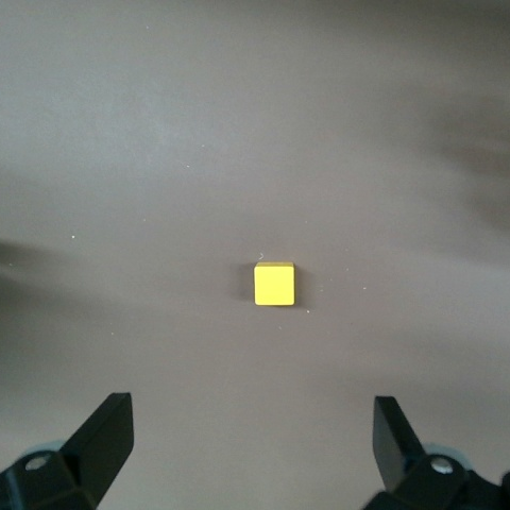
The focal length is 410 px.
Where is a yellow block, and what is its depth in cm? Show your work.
Location: (273, 276)
Edges: (274, 262), (274, 305)
Apparent span = 305 - 262 = 43 px
Physical span: about 5.4 cm
Depth = focal length * physical span / apparent span = 410 * 5.4 / 43 = 51.5 cm
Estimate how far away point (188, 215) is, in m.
0.562
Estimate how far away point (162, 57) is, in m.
0.542
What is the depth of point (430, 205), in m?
0.548
